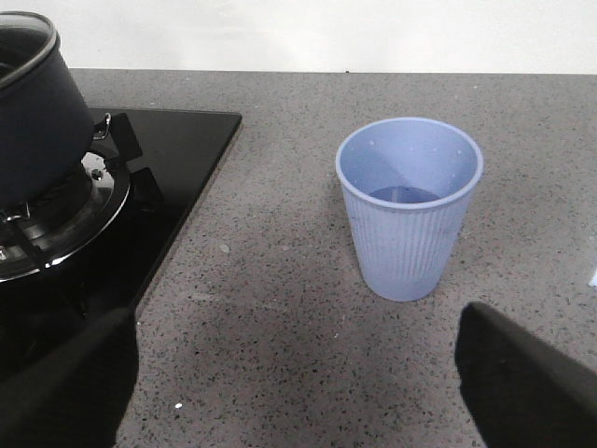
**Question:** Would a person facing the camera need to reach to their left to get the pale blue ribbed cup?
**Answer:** yes

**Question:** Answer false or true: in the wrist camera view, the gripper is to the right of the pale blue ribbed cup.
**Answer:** false

